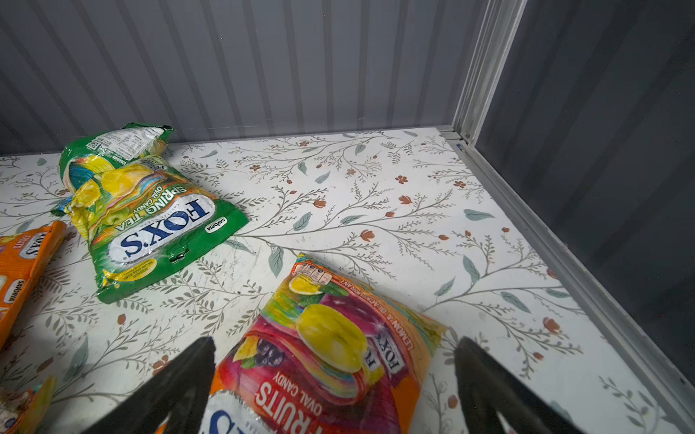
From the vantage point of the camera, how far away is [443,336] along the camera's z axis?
193 millimetres

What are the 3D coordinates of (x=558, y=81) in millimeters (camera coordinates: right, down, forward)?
(281, -155, 308)

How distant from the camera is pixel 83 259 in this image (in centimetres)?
25.4

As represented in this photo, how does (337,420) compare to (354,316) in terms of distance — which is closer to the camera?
(337,420)

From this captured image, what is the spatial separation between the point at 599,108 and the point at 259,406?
1.342ft

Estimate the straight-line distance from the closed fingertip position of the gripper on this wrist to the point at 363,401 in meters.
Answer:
0.068

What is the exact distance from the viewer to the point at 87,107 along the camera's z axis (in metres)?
0.409

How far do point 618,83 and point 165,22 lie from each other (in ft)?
1.817

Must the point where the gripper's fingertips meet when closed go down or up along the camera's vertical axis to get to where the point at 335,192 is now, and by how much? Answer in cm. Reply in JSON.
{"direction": "up", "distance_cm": 7.5}

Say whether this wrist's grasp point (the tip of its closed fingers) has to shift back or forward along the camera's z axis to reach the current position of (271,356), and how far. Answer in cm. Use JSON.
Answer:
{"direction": "forward", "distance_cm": 6.1}

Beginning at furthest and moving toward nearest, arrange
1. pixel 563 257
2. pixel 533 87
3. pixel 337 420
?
pixel 533 87 > pixel 563 257 > pixel 337 420

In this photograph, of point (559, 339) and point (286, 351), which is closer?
point (286, 351)

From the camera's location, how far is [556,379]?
170 millimetres

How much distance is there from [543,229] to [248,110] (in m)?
0.470

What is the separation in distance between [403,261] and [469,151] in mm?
265

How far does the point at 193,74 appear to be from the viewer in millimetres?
390

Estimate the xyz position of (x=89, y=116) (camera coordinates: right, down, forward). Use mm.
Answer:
(-426, -155, 419)

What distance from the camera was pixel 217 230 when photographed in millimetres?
262

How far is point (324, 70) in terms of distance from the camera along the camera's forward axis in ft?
1.313

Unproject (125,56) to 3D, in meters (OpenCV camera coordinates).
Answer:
(-0.321, -0.221, 0.368)

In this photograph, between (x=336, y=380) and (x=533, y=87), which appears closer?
(x=336, y=380)

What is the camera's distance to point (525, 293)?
215 mm

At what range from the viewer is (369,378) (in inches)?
5.74

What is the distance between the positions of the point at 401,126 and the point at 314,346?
16.59 inches

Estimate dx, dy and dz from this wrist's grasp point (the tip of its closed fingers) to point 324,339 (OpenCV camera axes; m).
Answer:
(-0.009, 0.026, 0.062)

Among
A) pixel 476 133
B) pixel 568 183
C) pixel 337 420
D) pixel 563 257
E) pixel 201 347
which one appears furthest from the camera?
pixel 476 133

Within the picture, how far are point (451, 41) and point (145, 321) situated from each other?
518mm
